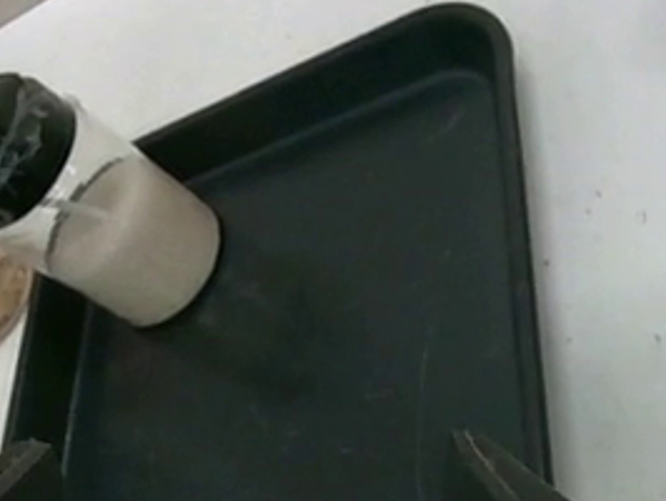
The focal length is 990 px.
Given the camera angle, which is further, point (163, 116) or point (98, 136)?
point (163, 116)

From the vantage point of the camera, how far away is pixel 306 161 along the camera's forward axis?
0.426m

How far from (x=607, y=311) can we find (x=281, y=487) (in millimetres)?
128

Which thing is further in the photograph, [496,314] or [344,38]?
[344,38]

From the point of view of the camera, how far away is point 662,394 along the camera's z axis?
0.955 feet

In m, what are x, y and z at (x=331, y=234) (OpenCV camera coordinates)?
(-0.001, -0.006, 0.397)

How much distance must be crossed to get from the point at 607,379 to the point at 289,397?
0.120 m

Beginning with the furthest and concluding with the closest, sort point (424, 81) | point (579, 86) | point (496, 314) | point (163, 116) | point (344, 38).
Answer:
point (163, 116) > point (344, 38) > point (424, 81) > point (579, 86) > point (496, 314)

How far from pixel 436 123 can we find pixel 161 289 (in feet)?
0.428

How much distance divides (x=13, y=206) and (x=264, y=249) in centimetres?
10.5

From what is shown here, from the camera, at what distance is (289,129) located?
435mm

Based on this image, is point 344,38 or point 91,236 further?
point 344,38

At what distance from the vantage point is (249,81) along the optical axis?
47.8 cm

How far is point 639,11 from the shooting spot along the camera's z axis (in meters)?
0.367

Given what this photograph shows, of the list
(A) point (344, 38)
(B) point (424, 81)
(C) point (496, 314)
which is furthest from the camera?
(A) point (344, 38)

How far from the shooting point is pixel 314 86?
42.0cm

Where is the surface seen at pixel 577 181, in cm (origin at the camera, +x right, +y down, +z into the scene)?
(8.3, -2.3, 34.5)

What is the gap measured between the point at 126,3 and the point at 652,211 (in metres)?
0.367

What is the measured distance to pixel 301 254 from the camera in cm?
40.1

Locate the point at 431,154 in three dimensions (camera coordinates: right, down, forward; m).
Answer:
(0.038, -0.037, 0.387)

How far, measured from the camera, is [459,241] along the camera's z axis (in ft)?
1.178

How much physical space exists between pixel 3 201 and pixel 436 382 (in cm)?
17.0

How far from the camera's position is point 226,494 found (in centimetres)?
36.2
